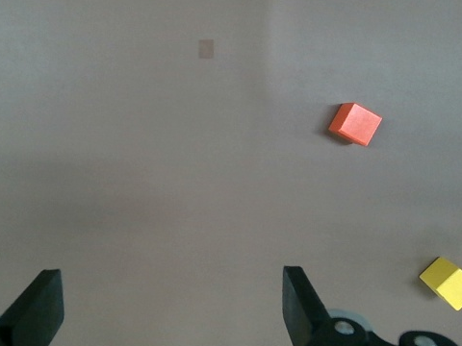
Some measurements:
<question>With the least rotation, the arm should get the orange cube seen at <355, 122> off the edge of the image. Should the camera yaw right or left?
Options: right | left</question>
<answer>left</answer>
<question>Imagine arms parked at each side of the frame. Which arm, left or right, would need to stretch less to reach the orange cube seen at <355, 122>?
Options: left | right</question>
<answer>right</answer>
